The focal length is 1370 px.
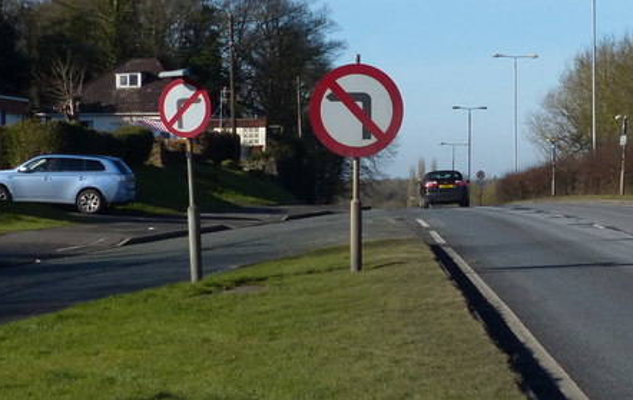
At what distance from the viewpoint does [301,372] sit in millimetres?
9297

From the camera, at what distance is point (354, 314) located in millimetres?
12469

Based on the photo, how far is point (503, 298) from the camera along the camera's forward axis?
14.8 meters

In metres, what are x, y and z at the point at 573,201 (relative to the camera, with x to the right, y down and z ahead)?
(10.62, 0.07, 55.84)

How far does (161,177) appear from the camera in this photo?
58034 mm

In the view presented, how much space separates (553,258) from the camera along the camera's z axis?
66.9 feet

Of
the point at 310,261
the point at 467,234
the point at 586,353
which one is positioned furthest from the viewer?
the point at 467,234

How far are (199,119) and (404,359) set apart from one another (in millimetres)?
7321

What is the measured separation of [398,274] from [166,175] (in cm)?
4404

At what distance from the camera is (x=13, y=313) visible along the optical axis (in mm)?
16107

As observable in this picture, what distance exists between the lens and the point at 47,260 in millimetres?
26276

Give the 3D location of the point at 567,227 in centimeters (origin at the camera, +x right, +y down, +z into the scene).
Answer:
(549, 60, 2956)

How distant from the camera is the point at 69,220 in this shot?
37109 millimetres

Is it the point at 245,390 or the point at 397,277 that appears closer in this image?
the point at 245,390

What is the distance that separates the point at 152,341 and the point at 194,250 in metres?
5.21

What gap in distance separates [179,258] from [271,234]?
666cm

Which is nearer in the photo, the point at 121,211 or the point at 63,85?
the point at 121,211

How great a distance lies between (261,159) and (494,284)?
62907mm

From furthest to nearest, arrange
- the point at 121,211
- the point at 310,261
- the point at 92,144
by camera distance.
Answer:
1. the point at 92,144
2. the point at 121,211
3. the point at 310,261

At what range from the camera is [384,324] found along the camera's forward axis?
37.9ft

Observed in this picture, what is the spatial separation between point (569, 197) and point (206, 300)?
50142mm

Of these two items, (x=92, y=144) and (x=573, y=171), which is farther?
(x=573, y=171)

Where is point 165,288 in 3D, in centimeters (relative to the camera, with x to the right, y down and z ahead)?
(-177, 105, 1651)
